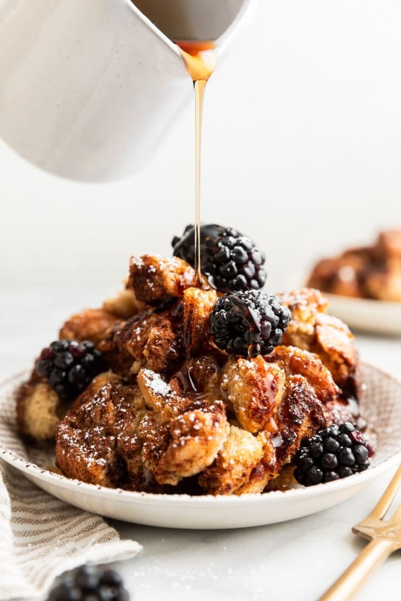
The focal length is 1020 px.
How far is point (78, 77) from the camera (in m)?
0.35
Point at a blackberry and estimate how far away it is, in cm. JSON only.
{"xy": [223, 257], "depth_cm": 36.8}
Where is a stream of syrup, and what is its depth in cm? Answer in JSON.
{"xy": [200, 78], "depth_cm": 35.8}
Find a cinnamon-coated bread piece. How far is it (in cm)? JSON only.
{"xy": [158, 277], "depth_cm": 36.6}
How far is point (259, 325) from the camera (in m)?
0.34
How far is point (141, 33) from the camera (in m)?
0.34
